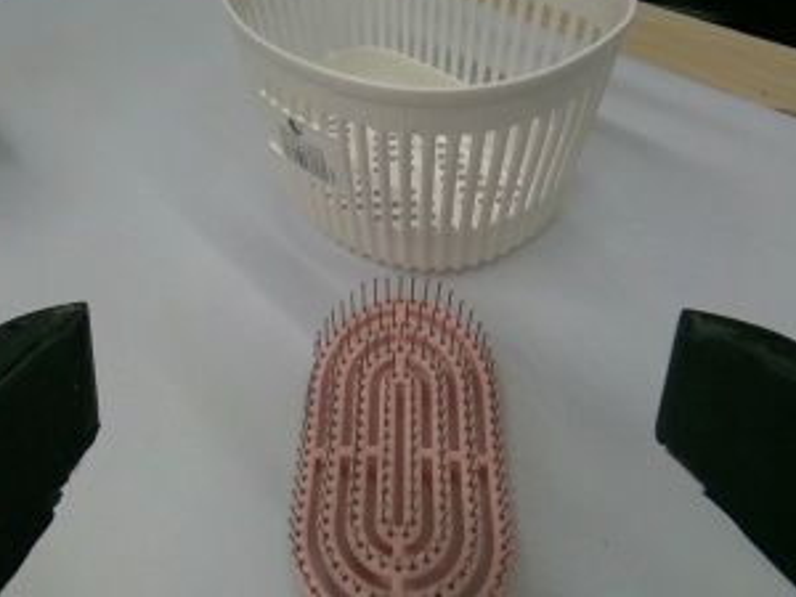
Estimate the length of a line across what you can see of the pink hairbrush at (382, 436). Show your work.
True size ≈ 7.0 cm
Edges: (303, 436), (500, 436)
Size in the image = 500 - 303 = 197 px
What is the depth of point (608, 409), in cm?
21.2
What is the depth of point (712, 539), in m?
0.183
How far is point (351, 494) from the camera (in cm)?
19.3
